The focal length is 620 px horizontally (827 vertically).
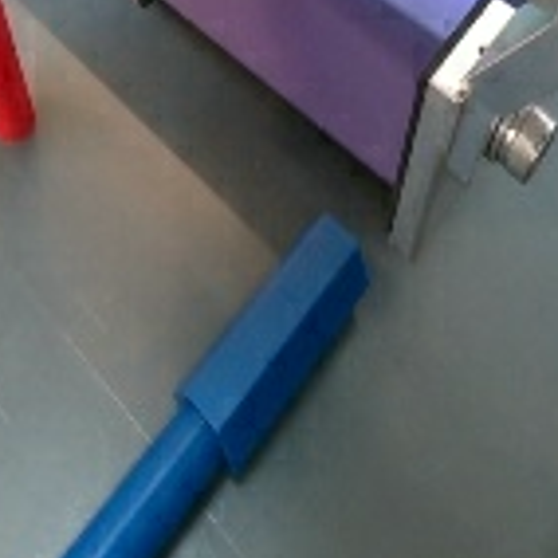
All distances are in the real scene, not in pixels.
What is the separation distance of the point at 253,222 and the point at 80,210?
5.6cm

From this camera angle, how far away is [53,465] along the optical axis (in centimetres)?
16.1

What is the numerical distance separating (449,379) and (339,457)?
1.43 inches

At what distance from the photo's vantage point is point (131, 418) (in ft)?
0.549

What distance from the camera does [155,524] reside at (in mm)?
142

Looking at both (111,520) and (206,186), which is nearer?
(111,520)

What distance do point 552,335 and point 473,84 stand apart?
97mm

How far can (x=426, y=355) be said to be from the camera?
179mm

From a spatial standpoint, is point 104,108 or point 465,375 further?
point 104,108

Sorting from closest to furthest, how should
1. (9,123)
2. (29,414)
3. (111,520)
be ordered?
(111,520), (29,414), (9,123)

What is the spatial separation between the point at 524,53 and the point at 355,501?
0.097 metres

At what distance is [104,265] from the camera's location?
0.609 feet

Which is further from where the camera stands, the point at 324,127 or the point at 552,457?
the point at 324,127

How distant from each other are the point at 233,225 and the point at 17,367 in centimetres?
7.1

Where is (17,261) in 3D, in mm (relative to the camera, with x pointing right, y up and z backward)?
(-81, 4, -185)

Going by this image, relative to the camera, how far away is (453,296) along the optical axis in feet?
0.613

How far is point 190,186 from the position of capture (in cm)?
19.9

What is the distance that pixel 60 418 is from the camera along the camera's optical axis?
0.546 ft

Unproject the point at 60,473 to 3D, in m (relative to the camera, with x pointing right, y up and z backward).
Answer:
(-0.057, -0.038, -0.160)

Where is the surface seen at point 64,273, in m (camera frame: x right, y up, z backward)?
(-0.065, 0.001, -0.184)

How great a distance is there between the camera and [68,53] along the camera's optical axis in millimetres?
221

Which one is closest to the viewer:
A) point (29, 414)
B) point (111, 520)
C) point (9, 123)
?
point (111, 520)

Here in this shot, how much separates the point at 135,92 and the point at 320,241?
3.48 inches
